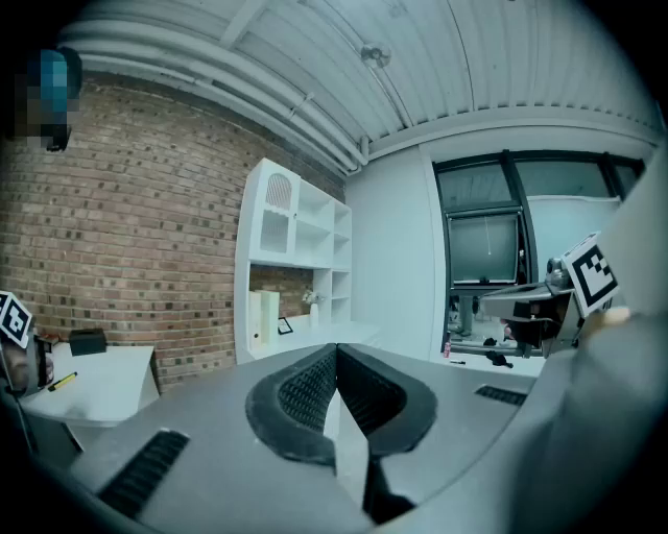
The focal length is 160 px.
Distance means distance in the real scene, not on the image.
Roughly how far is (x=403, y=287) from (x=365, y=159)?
4.867 ft

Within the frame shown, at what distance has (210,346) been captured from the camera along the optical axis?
796mm

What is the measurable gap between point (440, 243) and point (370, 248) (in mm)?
728

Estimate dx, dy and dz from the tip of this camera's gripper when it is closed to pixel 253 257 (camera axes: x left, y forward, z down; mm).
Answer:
(443, 673, -103)

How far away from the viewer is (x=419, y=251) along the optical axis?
1.40 metres

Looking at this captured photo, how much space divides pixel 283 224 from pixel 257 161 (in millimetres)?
693

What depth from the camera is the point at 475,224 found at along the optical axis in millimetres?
1330

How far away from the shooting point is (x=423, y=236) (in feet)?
4.55

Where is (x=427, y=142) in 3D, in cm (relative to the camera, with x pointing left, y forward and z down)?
(-104.3, 135.1, -140.4)

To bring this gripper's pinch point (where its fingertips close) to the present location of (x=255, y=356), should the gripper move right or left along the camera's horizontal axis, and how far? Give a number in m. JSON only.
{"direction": "left", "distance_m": 0.405}

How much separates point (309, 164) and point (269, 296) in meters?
1.48

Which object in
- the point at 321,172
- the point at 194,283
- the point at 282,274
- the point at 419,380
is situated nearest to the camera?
the point at 419,380

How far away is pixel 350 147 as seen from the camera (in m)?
1.39

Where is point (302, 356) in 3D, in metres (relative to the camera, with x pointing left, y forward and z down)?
(0.020, 0.088, 0.055)

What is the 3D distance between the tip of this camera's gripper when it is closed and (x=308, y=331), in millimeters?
1140

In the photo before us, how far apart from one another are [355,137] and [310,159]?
672 millimetres

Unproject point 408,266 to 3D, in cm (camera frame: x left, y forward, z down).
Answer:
(-71.6, 144.7, 0.0)

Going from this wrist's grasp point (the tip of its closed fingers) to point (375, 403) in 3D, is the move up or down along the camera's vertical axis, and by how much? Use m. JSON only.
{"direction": "down", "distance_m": 0.019}

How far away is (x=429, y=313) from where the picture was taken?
1.29m

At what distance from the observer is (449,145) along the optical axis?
4.026 ft

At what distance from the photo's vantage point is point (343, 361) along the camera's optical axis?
0.313 ft

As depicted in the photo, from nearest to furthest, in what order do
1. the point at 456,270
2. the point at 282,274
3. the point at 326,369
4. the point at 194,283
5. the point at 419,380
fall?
the point at 419,380 < the point at 326,369 < the point at 194,283 < the point at 282,274 < the point at 456,270

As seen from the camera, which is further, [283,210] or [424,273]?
[424,273]

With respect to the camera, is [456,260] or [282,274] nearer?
[282,274]

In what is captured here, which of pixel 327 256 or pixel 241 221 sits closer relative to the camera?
pixel 241 221

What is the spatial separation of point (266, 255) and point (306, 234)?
0.58 metres

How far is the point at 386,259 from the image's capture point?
1.59 m
